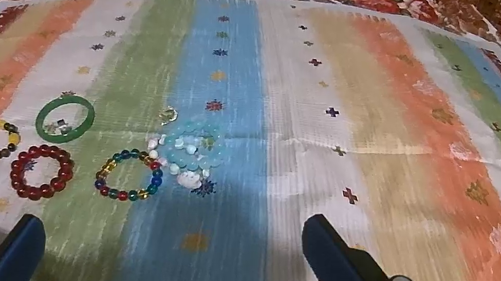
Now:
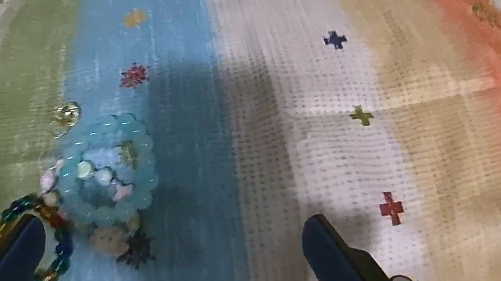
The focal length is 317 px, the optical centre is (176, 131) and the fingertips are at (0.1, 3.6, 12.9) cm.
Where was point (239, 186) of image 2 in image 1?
[267, 166]
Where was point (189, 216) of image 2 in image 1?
[238, 176]
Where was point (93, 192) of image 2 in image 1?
[183, 155]
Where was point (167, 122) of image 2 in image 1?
[232, 131]
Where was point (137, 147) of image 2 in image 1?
[213, 140]
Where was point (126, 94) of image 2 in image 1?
[209, 113]
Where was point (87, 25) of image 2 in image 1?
[185, 71]
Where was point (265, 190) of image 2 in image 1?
[281, 171]
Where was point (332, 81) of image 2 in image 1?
[325, 131]
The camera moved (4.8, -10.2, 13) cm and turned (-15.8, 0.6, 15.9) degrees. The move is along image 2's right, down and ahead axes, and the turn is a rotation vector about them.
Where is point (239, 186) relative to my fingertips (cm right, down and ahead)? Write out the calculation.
Match in image 1: (267, 166)
Lens distortion: small
Corrected for the turn = (267, 166) rotated by (15.8, -0.6, -15.9) degrees = (259, 53)
Shift in y = 53 - 186 = -133 px
Pixels from centre = 53 - 131 = -78 px
Depth = (focal length · move down - pixels from centre · move ahead) / shift = (317 · (-10.2) - (-78) · 13) / (-133) = (-3233.4 - (-1014)) / (-133) = -2219.4 / (-133) = 16.7 cm
Right of the camera = (x - centre x) · depth / focal length = (239 - 176) · 16.7 / 317 = 3.3 cm
Down from the camera = (y - centre y) · depth / focal length = (186 - 131) · 16.7 / 317 = 2.9 cm
Offset = (right, down, depth) - fingertips = (3.3, 2.9, 16.7) - (0.1, 3.6, 12.9) = (3.2, -0.7, 3.8) cm
Between the fingers? no
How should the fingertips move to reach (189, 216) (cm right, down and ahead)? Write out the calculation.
Match in image 1: (238, 176)
Lens distortion: small
Corrected for the turn = (238, 176) rotated by (15.8, -0.6, -15.9) degrees = (233, 71)
Shift in y = 71 - 216 = -145 px
Pixels from centre = 71 - 131 = -60 px
Depth = (focal length · move down - pixels from centre · move ahead) / shift = (317 · (-10.2) - (-60) · 13) / (-145) = (-3233.4 - (-780)) / (-145) = -2453.4 / (-145) = 16.9 cm
Right of the camera ≈ 0.7 cm
Down from the camera ≈ 4.7 cm
Offset = (right, down, depth) - fingertips = (0.7, 4.7, 16.9) - (0.1, 3.6, 12.9) = (0.6, 1.1, 4.0) cm
Between the fingers? no
